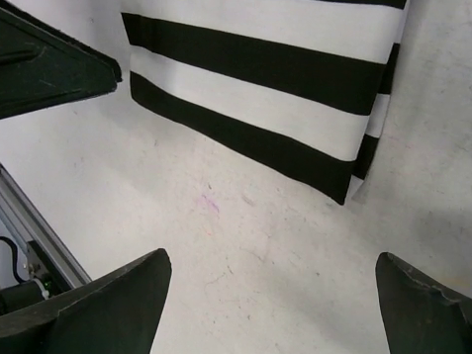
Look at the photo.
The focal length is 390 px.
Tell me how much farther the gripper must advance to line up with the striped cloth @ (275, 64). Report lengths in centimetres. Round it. 10 centimeters.
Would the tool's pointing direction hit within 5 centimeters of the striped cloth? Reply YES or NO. YES.
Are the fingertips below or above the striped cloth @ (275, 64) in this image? Below.
